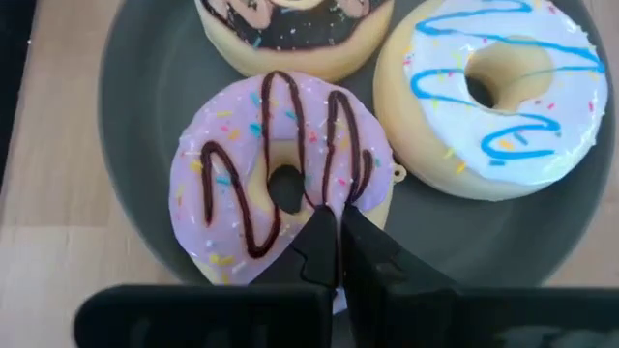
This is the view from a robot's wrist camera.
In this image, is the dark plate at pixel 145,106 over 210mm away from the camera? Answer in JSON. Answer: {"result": false}
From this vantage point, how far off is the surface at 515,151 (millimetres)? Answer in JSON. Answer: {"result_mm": 101}
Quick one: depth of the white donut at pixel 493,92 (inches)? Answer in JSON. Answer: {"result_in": 4.7}
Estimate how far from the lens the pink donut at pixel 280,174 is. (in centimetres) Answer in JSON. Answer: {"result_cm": 11.3}
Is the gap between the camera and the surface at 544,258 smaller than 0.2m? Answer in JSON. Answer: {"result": true}
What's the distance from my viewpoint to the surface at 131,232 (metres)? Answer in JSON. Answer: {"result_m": 0.128}
